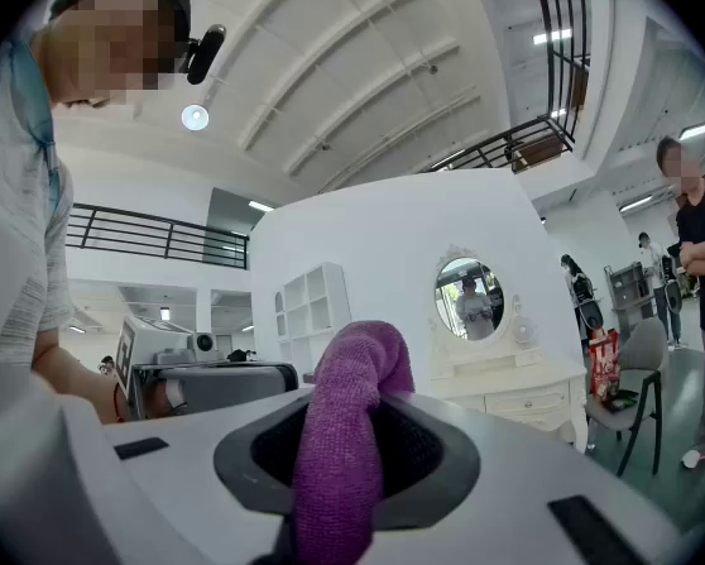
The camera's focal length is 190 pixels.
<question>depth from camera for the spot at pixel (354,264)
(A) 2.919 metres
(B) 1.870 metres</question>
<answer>(B) 1.870 metres</answer>
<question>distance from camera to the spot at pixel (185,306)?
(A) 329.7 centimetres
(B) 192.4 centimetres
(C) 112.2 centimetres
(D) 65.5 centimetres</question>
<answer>(A) 329.7 centimetres</answer>
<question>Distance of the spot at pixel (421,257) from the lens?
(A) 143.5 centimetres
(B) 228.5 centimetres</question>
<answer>(A) 143.5 centimetres</answer>
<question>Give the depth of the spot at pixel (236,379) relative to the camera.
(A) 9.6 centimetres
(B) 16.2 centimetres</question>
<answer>(A) 9.6 centimetres</answer>
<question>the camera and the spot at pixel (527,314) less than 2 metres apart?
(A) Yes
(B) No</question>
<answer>(A) Yes</answer>
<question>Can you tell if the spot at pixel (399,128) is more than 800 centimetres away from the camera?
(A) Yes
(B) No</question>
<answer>(B) No</answer>
